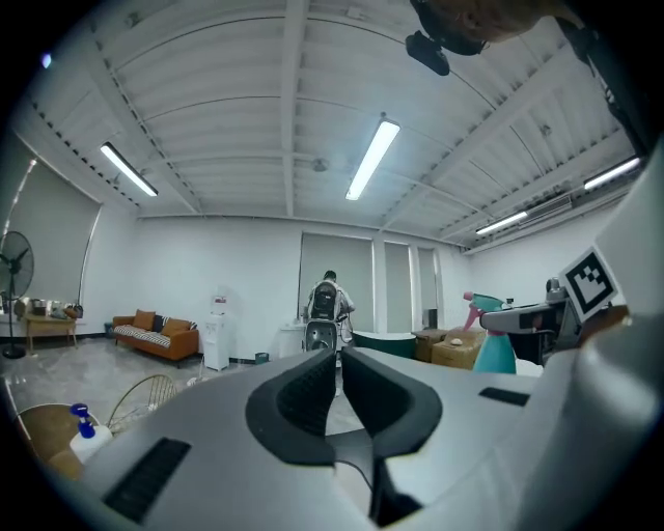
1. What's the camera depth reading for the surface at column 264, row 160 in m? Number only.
1.66
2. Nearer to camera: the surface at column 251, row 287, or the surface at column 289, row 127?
surface at column 289, row 127
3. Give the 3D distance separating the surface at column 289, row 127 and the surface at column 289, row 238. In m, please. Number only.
1.95
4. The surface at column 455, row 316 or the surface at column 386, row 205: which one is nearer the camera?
surface at column 386, row 205
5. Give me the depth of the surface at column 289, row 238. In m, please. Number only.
2.86
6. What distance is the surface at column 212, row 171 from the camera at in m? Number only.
1.69
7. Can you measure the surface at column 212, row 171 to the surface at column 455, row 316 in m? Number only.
5.77
